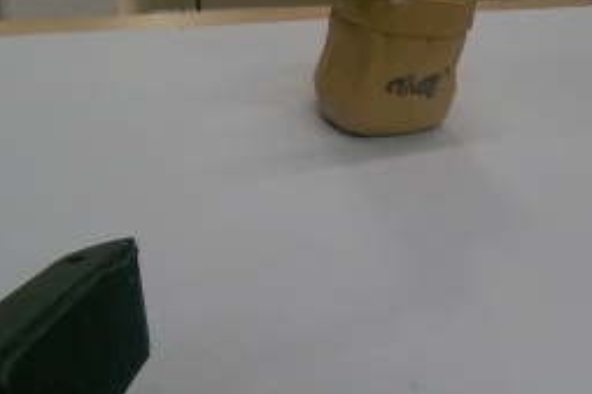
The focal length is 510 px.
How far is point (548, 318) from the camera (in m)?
0.197
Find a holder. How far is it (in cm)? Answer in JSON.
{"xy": [390, 52], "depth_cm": 25.8}
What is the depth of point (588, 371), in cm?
17.9
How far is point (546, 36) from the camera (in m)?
0.478
